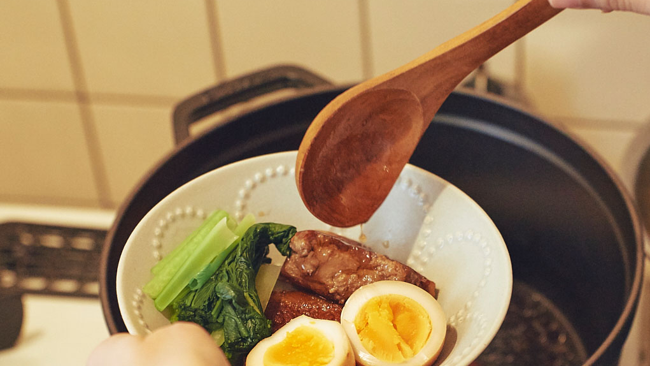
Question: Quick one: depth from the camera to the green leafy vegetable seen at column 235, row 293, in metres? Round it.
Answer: Around 0.49 m.

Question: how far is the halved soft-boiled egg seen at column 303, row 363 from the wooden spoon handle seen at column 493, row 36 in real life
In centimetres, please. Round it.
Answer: It's about 17 cm.

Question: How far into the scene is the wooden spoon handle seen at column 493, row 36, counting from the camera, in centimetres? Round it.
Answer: 48 cm.

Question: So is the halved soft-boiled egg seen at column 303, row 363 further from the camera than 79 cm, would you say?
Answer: No

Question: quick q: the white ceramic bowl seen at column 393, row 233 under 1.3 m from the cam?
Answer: Yes

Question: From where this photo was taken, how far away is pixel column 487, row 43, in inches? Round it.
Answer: About 19 in from the camera.

